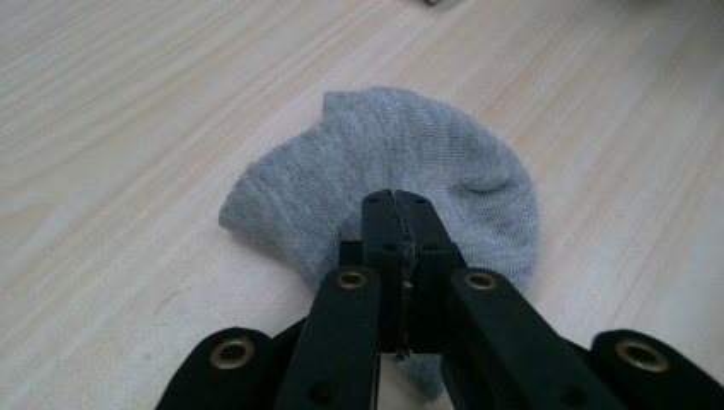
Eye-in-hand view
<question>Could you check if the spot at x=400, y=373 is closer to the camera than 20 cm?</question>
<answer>yes</answer>
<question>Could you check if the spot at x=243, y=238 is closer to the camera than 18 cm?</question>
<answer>yes</answer>
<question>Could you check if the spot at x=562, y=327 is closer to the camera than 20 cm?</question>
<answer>yes</answer>
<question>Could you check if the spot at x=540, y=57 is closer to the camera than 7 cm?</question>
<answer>no</answer>
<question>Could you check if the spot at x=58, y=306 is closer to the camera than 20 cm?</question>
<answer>yes</answer>
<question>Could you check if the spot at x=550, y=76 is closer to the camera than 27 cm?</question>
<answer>yes</answer>
